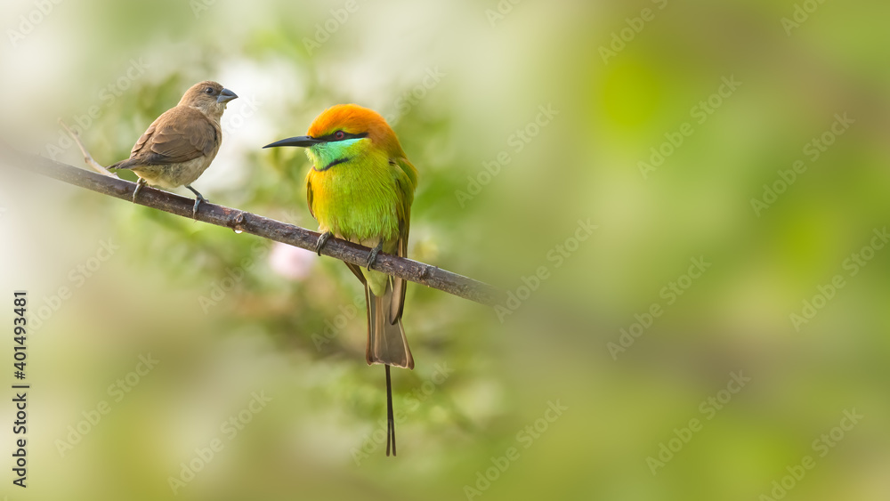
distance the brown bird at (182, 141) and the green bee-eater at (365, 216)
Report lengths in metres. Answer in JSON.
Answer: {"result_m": 0.108}
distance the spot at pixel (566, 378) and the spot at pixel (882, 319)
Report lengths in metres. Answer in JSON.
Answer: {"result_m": 0.069}
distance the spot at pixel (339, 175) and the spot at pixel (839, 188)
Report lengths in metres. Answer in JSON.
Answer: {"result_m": 0.354}
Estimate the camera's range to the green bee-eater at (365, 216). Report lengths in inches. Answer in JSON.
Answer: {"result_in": 21.8}
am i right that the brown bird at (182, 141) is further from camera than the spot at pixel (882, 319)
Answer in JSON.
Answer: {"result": true}
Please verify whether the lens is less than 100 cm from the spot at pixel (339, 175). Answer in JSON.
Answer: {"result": true}
